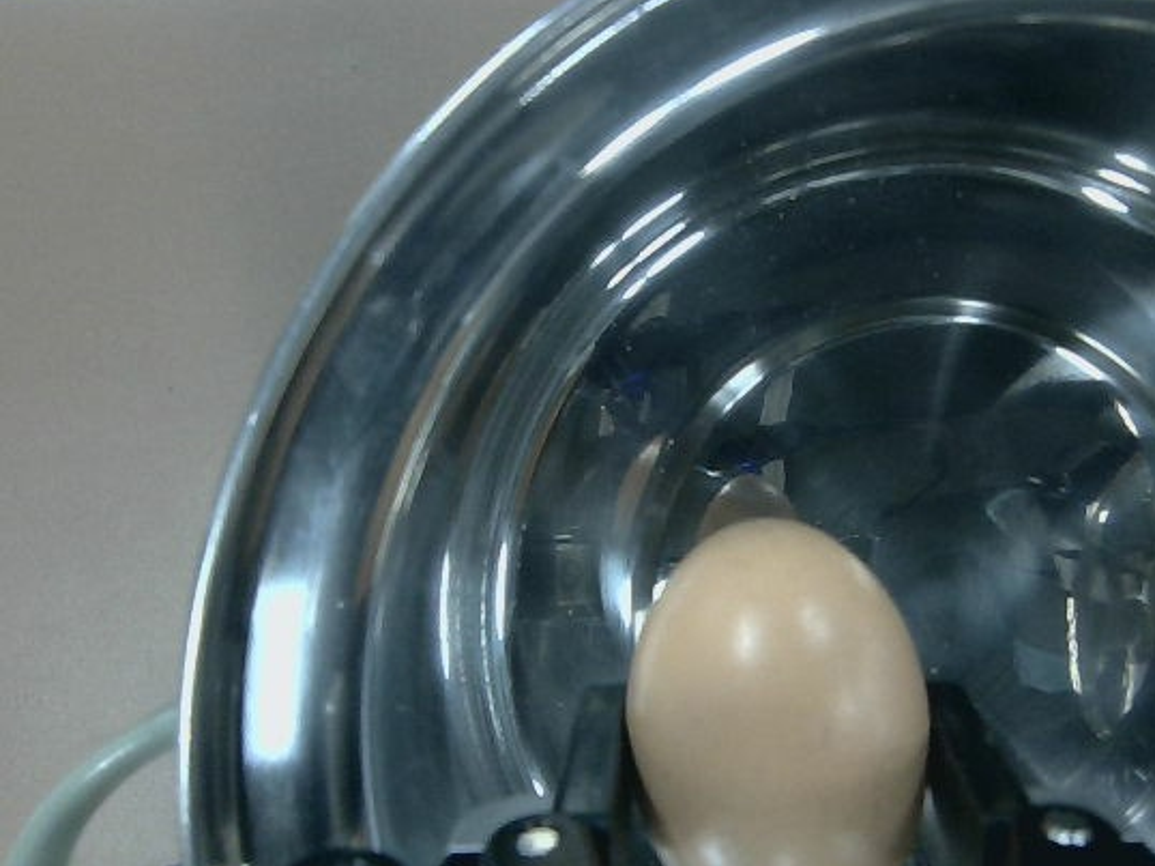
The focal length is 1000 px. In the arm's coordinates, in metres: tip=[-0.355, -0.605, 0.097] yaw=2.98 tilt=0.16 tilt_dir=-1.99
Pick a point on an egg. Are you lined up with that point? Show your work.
Egg: pixel (776, 693)
Going straight down, the gripper lands at: (770, 747)
Offset right in the image ≈ -0.002 m
Offset up in the image ≈ 0.016 m
Image right, in the arm's axes = (cos(yaw), sin(yaw)) = (cos(2.98), sin(2.98)) = (-0.987, 0.161)
Image up, in the arm's axes = (-sin(yaw), cos(yaw)) = (-0.161, -0.987)
Move = offset right × image right + offset up × image up = -0.002 × (-0.987, 0.161) + 0.016 × (-0.161, -0.987) = (-0.001, -0.016) m
Target = tip + move = (-0.355, -0.605) + (-0.001, -0.016) = (-0.356, -0.621) m
Length of the move = √((-0.001)² + (-0.016)²) = 0.016 m
Lined up (within 0.02 m)? 0.016 < 0.02, so yes
